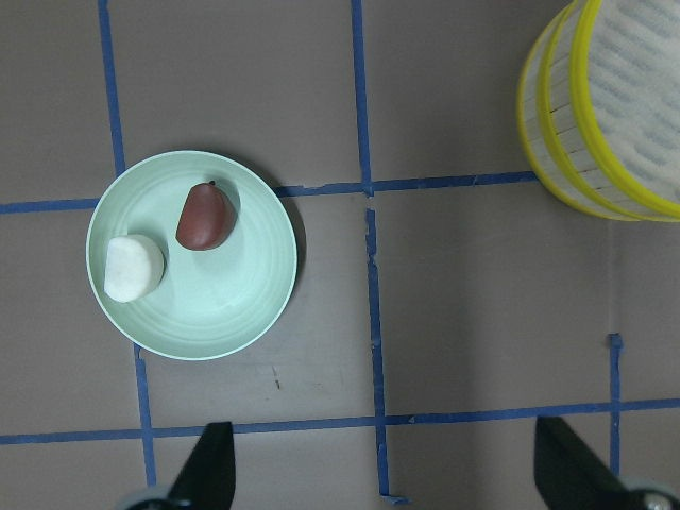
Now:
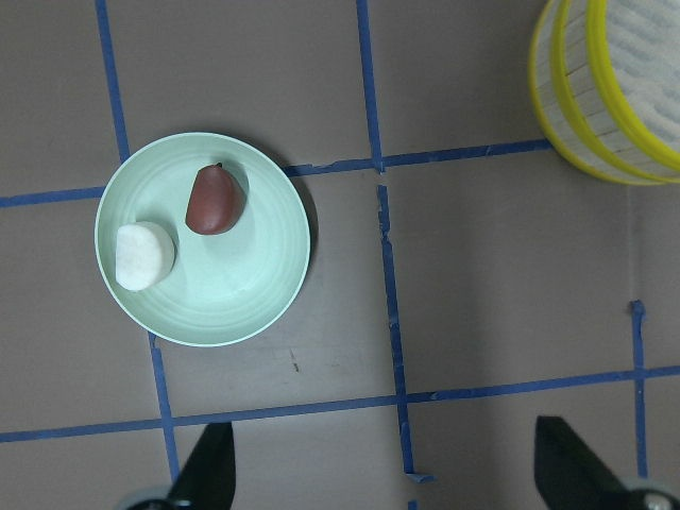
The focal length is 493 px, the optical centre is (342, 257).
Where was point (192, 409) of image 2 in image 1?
[173, 421]
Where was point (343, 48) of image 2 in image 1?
[338, 75]
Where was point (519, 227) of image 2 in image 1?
[502, 256]
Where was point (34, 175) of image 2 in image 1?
[30, 184]
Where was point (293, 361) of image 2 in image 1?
[275, 378]
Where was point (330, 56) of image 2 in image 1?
[325, 83]
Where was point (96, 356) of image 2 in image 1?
[80, 364]
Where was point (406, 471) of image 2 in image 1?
[381, 493]
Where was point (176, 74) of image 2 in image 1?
[175, 93]
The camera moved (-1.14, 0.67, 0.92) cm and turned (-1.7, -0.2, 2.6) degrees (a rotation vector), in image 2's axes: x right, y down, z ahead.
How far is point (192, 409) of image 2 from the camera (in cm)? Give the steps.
In image 1: (173, 421)
Lens distortion: small
With the camera's turn undone = (173, 421) rotated by (1.7, 0.2, -2.6) degrees = (184, 412)
Shift in x = 184 - 192 = -8 px, too small to triangulate
Depth by eye: about 50.4 cm
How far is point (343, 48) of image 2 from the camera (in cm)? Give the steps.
In image 1: (338, 75)
Lens distortion: small
With the camera's turn undone = (338, 75) rotated by (1.7, 0.2, -2.6) degrees = (331, 59)
Shift in x = 331 - 343 = -12 px
Pixels from centre = 331 - 342 = -11 px
Depth = (focal length * move right - pixels from centre * move ahead) / shift = (493 * (-1.14) - (-11) * 0.92) / (-12) = (-562.02 - (-10.12)) / (-12) = -551.9 / (-12) = 46.0 cm
